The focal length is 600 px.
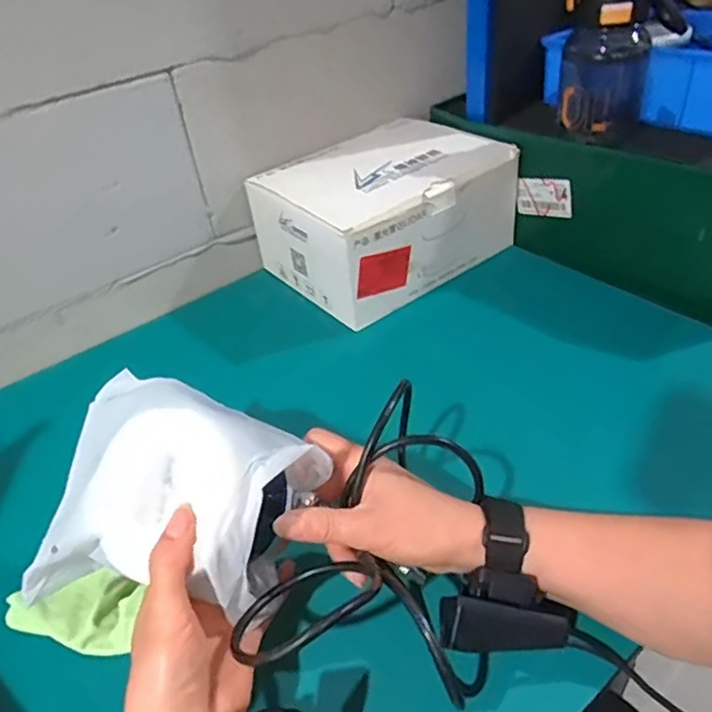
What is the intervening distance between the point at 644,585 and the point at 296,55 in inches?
25.42

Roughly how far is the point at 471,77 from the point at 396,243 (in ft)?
0.902

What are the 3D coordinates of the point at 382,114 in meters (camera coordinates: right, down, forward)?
(0.037, -0.331, 0.816)

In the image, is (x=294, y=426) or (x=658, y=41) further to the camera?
(x=658, y=41)

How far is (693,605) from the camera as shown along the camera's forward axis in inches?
13.55

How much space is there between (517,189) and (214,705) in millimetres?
642

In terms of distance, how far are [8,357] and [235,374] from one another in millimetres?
251

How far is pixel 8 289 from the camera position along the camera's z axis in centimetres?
62.5

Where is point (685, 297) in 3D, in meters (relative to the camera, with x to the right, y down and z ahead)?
(0.372, -0.066, 0.675)

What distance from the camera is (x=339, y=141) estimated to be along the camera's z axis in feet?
2.583

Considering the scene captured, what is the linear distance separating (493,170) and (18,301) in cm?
54.5

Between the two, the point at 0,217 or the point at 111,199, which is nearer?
the point at 0,217

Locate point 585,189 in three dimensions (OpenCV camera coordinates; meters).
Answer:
(0.261, -0.190, 0.679)

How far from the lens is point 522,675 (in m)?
0.373

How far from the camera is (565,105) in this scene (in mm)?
671

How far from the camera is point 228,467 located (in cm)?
33.3

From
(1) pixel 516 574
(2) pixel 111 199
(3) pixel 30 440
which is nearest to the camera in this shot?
(1) pixel 516 574

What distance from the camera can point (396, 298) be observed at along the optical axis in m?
0.684

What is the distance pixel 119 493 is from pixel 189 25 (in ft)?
1.657

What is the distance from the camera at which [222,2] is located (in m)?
0.633

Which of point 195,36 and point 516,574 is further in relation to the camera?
point 195,36

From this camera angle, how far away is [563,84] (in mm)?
675

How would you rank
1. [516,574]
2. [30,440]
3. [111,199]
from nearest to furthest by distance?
[516,574]
[30,440]
[111,199]
